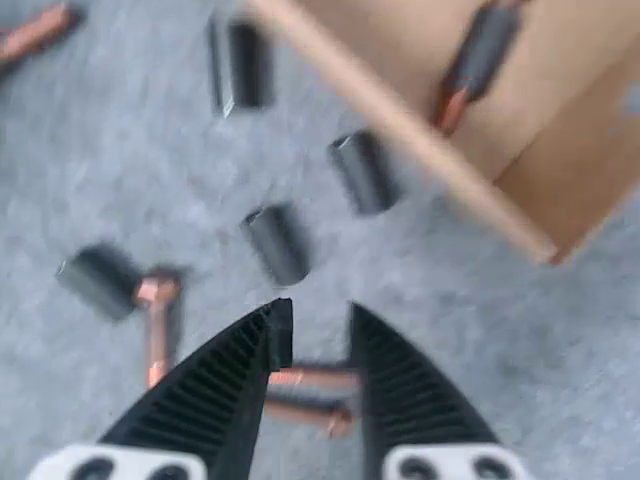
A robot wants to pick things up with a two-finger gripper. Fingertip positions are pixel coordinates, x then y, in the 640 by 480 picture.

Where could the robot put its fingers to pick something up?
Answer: [[238, 261], [313, 225]]

